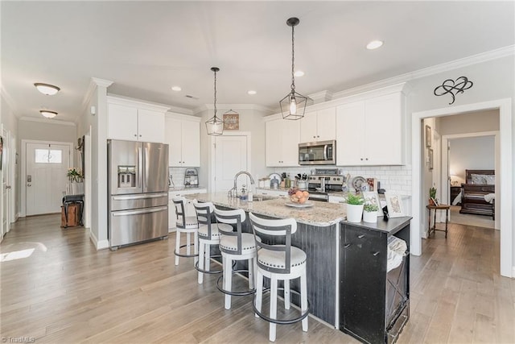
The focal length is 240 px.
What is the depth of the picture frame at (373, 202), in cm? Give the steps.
Edges: (373, 191), (378, 216)
True size: about 20.7 cm
Size in pixels = sqrt((378 - 373)^2 + (216 - 191)^2) = 25 px
Distance from the camera = focal length * true size / size in pixels = 240 * 20.7 / 25 = 198.7 cm
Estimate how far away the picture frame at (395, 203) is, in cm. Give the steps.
Edges: (391, 191), (396, 217)
True size: about 21.8 cm
Size in pixels = sqrt((396 - 391)^2 + (217 - 191)^2) = 26 px
Distance from the camera = focal length * true size / size in pixels = 240 * 21.8 / 26 = 201.2 cm
